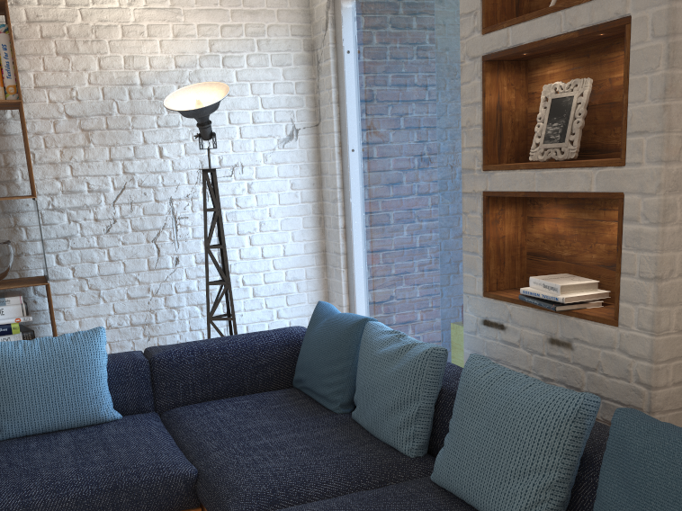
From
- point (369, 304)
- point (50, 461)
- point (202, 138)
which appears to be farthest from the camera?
point (369, 304)

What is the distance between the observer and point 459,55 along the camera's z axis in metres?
3.41

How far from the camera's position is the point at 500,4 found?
2769 mm

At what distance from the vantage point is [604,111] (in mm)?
2504

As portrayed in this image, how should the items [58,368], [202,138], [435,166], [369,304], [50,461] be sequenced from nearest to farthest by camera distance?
1. [50,461]
2. [58,368]
3. [435,166]
4. [202,138]
5. [369,304]

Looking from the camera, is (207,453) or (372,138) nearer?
(207,453)

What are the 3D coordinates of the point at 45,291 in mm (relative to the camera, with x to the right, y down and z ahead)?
(-1559, 189, 4105)

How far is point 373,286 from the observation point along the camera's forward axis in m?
4.36

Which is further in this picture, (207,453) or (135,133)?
(135,133)

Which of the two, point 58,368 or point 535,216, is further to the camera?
point 58,368

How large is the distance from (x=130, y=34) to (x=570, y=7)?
2.56m

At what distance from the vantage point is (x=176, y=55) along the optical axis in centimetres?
430

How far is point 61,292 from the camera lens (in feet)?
13.6

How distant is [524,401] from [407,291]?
78.3 inches

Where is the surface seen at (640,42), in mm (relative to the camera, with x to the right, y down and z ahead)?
(756, -529, 2127)

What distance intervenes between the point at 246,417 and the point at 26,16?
2326mm

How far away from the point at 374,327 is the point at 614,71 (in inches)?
46.5

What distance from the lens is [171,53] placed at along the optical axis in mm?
4290

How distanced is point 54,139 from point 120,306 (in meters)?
0.91

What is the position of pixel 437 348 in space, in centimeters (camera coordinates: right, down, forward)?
(32, 31, 260)

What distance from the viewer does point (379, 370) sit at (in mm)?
2791

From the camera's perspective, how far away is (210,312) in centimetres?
412

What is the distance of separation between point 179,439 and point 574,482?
5.31 feet
